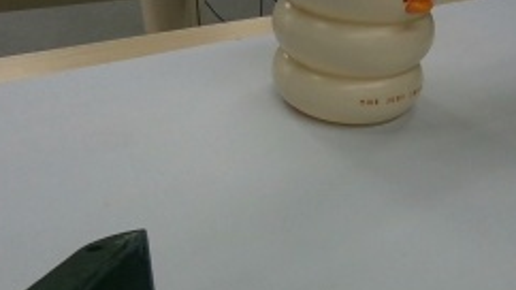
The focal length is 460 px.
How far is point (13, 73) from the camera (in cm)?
37.0
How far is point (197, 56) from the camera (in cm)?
36.8
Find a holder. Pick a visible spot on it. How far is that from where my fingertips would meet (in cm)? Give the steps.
Where the fingertips would meet: at (367, 241), depth ≈ 11.2 cm
Holder: at (352, 45), depth ≈ 26.0 cm
Forward = object depth - fingertip depth = 26.0 - 11.2 = 14.8 cm
Right of the fingertips ≈ 0.6 cm
Down from the fingertips ≈ -10.2 cm
Straight-line distance = √(forward² + right² + down²) = √(14.8² + 0.6² + (-10.2)²) = 18.0 cm
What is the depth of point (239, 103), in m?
0.315
